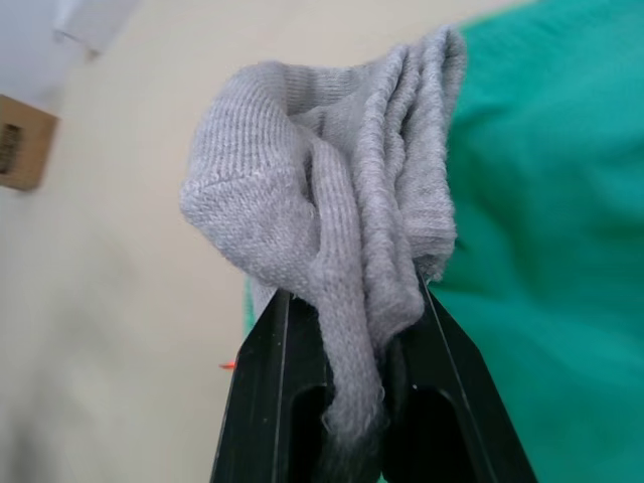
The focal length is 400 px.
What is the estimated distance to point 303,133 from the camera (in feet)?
0.278

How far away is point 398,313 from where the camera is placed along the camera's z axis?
0.059 m

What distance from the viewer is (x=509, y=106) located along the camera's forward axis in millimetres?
146

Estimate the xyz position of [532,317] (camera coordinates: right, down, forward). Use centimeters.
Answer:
(7.1, 2.6, 13.1)

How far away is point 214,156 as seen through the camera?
0.227ft

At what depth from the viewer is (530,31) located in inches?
5.85

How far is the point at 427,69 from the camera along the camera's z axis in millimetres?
88

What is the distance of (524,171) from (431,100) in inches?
2.85

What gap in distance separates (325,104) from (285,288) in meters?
0.062

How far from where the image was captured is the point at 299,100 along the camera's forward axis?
0.347 feet

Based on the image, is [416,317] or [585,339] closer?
[416,317]

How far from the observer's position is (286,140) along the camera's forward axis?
0.243 ft

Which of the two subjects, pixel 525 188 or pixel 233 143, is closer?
pixel 233 143

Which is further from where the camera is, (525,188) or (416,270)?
(525,188)

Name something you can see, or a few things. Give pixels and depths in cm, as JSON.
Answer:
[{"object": "socks", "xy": [332, 230], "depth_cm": 6.2}]

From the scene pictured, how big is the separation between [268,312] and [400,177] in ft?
0.127

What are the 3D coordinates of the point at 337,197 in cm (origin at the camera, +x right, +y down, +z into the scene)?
(0.3, -0.7, 6.7)
